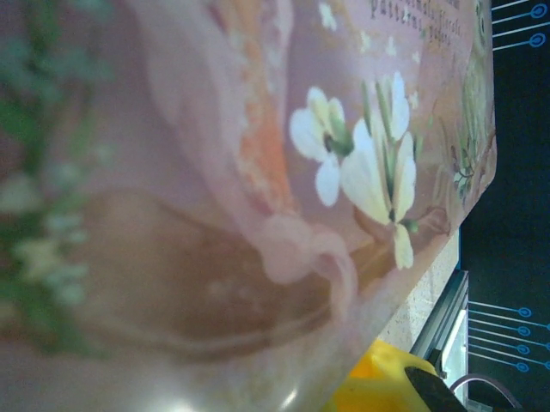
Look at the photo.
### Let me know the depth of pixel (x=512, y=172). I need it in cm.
52.1 cm

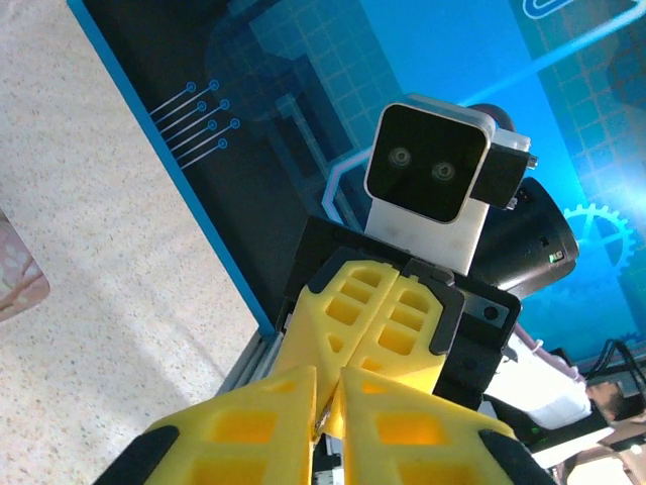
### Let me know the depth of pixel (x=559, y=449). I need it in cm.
39.6 cm

